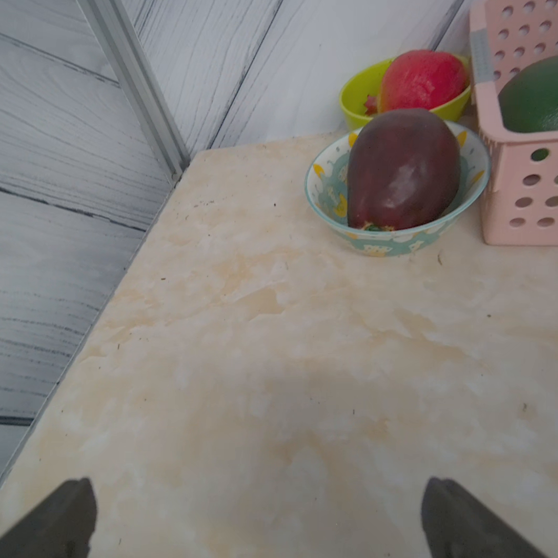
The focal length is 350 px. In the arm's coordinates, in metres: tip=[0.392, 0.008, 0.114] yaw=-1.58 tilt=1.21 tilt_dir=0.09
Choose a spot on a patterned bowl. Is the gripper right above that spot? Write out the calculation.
Patterned bowl: at (385, 244)
Spot straight below the gripper: (298, 540)
Offset right in the picture ~ 0.077 m
Offset up in the picture ~ 0.141 m
Picture right, in the arm's axes = (cos(yaw), sin(yaw)) = (cos(-1.58), sin(-1.58)) = (-0.009, -1.000)
Picture up, in the arm's axes = (-sin(yaw), cos(yaw)) = (1.000, -0.009)
Move = offset right * picture right + offset up * picture up = 0.077 * (-0.009, -1.000) + 0.141 * (1.000, -0.009) = (0.140, -0.078) m
Target = tip + move = (0.392, 0.008) + (0.140, -0.078) = (0.532, -0.070) m
Distance to move = sqrt(0.140**2 + (-0.078)**2) = 0.160 m
Lined up (within 0.02 m)? 0.160 >= 0.02, so no
